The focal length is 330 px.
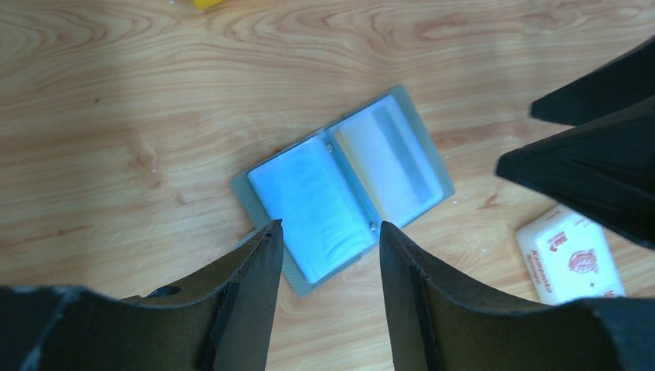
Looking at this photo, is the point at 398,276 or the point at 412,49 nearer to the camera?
the point at 398,276

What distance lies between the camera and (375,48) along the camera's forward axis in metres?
0.272

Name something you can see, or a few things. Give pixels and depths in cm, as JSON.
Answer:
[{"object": "pale tan card", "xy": [388, 156], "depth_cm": 26.5}]

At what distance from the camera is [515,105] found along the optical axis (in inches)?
12.11

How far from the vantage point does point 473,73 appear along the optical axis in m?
0.296

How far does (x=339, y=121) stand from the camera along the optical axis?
262 millimetres

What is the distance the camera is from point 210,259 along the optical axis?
9.60 inches

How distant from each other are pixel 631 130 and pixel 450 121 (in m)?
0.156

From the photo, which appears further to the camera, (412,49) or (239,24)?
(412,49)

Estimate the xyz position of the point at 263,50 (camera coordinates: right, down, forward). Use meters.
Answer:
(-0.053, -0.104, 0.250)

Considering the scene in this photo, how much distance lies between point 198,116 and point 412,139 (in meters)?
0.164

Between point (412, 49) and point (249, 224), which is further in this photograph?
point (412, 49)

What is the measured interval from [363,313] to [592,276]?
0.694 ft

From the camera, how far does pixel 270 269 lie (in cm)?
11.4

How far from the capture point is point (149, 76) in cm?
23.1

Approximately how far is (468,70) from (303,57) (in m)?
0.147

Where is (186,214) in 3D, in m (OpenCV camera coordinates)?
(-0.106, 0.018, 0.239)

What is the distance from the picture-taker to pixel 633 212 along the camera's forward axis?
0.155 meters
